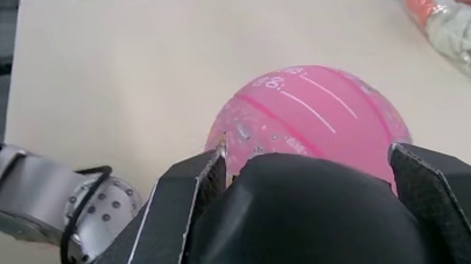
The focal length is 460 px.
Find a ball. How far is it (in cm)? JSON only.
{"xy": [314, 112], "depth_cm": 31.7}
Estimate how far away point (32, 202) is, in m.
0.329
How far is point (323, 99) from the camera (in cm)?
32.5
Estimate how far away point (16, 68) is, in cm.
61.0
